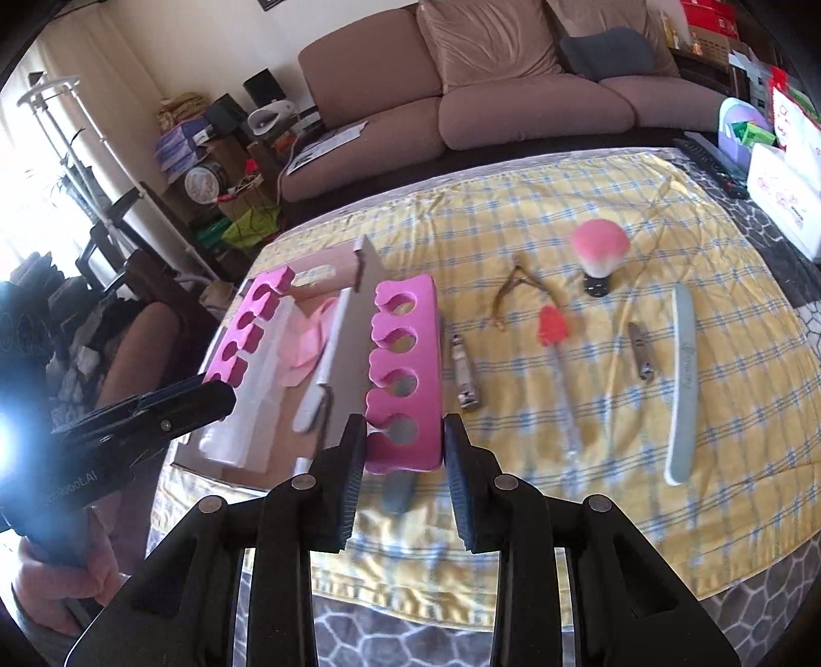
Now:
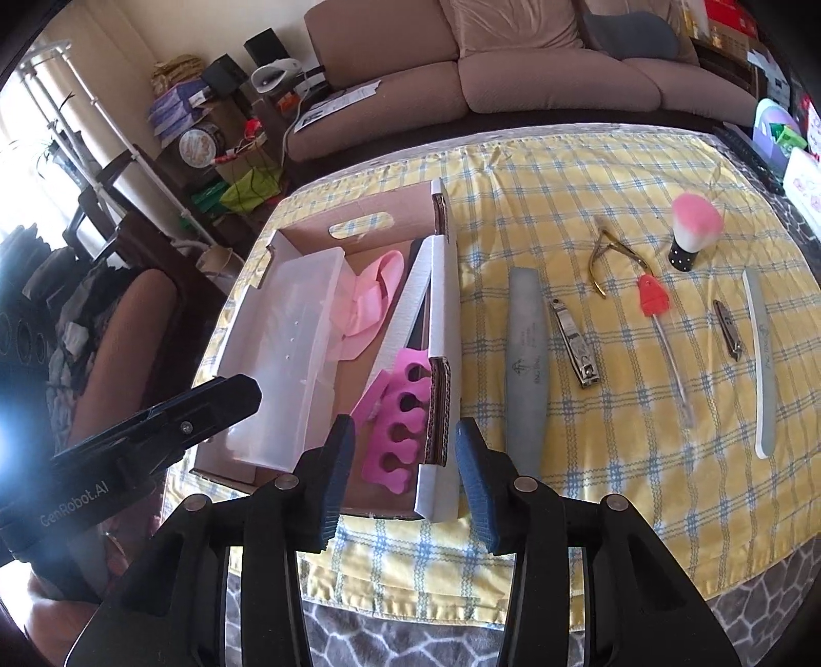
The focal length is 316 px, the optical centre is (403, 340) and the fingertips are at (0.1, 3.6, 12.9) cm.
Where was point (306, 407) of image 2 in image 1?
[253, 421]
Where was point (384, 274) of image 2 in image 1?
[323, 317]
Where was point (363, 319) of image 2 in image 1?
[304, 354]
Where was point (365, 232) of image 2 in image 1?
[315, 281]
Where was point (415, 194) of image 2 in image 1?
[348, 250]
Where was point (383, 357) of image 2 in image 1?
[313, 384]
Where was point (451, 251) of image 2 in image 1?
[363, 299]
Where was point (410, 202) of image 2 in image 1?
[346, 256]
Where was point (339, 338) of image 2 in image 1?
[288, 368]
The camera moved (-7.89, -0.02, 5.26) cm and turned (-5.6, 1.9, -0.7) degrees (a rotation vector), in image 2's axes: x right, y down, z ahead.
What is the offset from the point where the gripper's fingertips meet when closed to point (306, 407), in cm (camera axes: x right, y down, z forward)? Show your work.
Same point in image 1: (253, 421)
Lens distortion: too large to triangulate
Depth by eye ≈ 20.0 cm
Right of the camera ≈ -6.4 cm
Down from the camera ≈ 4.4 cm
Offset = (right, down, depth) - fingertips = (-6.4, 4.4, 20.0) - (0.1, 3.6, 12.9) = (-6.5, 0.8, 7.1) cm
Between the fingers? no
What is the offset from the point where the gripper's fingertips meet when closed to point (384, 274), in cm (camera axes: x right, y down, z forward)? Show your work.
Same point in image 1: (323, 317)
Lens distortion: small
Without the rotation = (323, 317) rotated by (5.6, -1.9, 0.7) degrees = (311, 284)
Shift in x = 311 - 384 = -73 px
Pixels from centre = 311 - 403 = -92 px
Depth = (focal length * move right - pixels from centre * move ahead) / shift = (316 * (-7.89) - (-92) * 5.26) / (-73) = (-2493.24 - (-483.92)) / (-73) = -2009.32 / (-73) = 27.5 cm
Right of the camera ≈ -1.7 cm
Down from the camera ≈ -5.9 cm
Offset = (right, down, depth) - fingertips = (-1.7, -5.9, 27.5) - (0.1, 3.6, 12.9) = (-1.8, -9.5, 14.6) cm
Between the fingers? no
